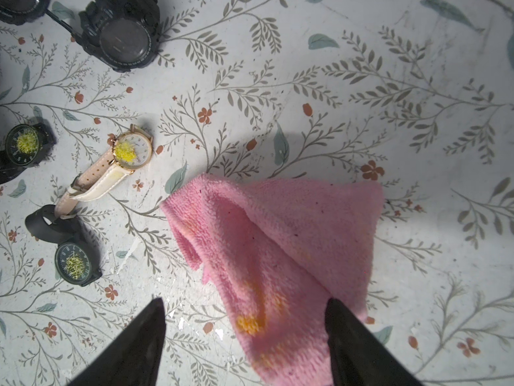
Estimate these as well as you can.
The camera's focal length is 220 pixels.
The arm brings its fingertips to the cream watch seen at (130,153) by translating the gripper 10.1 centimetres left, 2.6 centimetres up and 11.5 centimetres forward.
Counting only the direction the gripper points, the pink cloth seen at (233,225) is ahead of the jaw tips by 4.4 centimetres.
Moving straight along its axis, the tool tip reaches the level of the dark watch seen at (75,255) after 9.4 centimetres.
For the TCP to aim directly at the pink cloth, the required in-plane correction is 1.0 centimetres left and 1.0 centimetres up.
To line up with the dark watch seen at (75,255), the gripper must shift left.
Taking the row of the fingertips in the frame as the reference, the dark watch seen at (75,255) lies above it.
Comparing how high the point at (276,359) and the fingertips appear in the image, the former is lower.
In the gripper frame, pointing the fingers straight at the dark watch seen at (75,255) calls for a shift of 16.4 centimetres left and 6.0 centimetres down.
